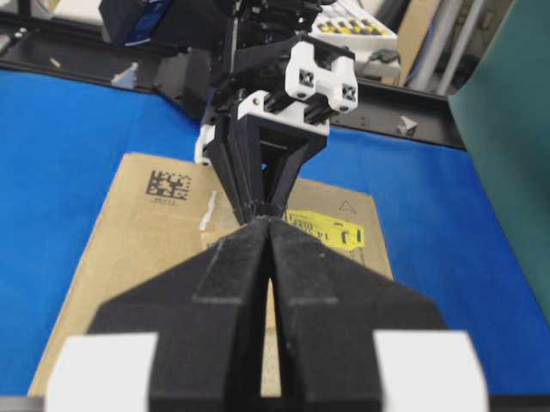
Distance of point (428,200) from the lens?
roughly 68.1 centimeters
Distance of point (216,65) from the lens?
roughly 38.5 centimeters
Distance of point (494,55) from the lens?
roughly 80.4 centimeters
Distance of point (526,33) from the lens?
roughly 73.2 centimeters
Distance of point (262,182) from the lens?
roughly 35.1 centimeters
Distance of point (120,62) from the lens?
roughly 80.2 centimeters
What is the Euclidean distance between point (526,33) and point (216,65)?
roughly 52.7 centimeters
